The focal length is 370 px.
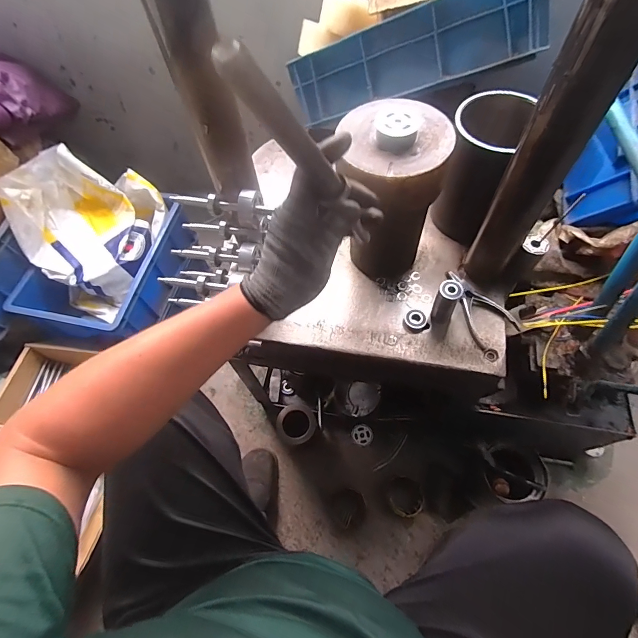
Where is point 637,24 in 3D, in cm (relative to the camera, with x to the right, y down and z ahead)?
(26.0, -24.0, 30.5)

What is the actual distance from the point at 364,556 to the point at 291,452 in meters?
0.275

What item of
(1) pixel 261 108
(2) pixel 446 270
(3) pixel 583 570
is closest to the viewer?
(1) pixel 261 108

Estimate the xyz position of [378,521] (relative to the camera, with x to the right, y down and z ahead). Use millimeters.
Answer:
(132, 452, 834)

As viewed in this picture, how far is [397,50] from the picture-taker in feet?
2.080

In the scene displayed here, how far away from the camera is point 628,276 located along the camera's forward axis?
0.535 meters

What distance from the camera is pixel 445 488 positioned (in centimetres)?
83.4

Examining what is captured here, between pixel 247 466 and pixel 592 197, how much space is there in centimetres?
91.1

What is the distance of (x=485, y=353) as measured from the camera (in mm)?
556

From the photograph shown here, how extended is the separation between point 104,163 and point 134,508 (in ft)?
3.976

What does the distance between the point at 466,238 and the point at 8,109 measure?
42.56 inches

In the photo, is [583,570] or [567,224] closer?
[583,570]

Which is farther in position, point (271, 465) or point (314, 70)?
point (271, 465)

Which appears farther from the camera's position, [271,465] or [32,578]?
[271,465]

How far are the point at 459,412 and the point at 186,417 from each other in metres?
0.618

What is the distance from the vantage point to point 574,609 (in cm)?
40.8

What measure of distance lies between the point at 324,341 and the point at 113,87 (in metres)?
1.078

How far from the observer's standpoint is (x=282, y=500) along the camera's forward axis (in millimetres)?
873

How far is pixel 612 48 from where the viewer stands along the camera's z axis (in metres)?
0.318

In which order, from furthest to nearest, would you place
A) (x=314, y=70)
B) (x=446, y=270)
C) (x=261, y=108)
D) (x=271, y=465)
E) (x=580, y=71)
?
1. (x=271, y=465)
2. (x=314, y=70)
3. (x=446, y=270)
4. (x=580, y=71)
5. (x=261, y=108)

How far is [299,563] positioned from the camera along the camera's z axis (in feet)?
1.585

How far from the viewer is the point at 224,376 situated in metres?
1.024

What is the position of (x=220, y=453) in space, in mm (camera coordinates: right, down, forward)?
(-145, 198, 549)
